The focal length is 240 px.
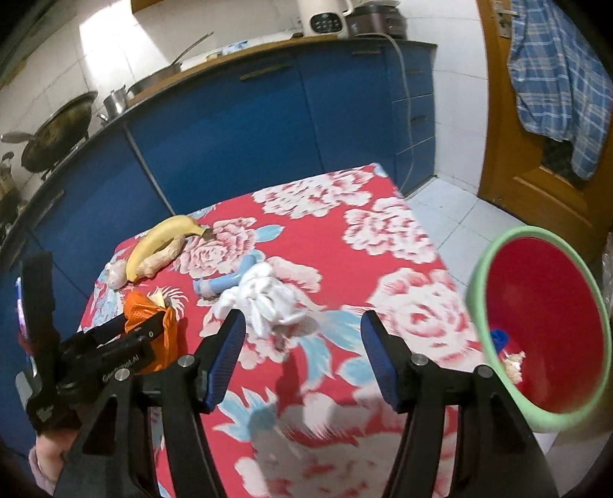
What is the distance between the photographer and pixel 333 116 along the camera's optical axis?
646 mm

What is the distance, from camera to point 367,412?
13.0cm

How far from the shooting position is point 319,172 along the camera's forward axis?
0.737 metres

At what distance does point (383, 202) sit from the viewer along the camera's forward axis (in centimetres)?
27.8

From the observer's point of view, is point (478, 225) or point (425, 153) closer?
point (478, 225)

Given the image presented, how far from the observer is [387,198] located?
28.3cm

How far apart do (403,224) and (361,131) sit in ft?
2.103

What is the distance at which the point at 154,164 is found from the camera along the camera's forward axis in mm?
443

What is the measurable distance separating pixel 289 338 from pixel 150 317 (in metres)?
0.130

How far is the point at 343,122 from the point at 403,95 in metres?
0.363

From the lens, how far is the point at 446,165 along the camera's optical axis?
1.080 metres

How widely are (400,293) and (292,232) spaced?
14.6cm

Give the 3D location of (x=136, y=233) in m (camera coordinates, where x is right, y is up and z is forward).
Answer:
(-0.438, 0.053, 0.496)

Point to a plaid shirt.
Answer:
(555, 84)

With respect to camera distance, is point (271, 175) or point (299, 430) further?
point (271, 175)

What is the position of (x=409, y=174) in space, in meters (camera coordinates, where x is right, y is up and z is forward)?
(0.512, 0.389, 1.026)

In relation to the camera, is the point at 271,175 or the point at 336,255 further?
the point at 271,175

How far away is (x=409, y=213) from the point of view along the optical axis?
25.4 cm

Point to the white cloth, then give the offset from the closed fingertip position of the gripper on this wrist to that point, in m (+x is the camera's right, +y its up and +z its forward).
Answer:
(264, 298), offset (-0.030, 0.004, 0.038)
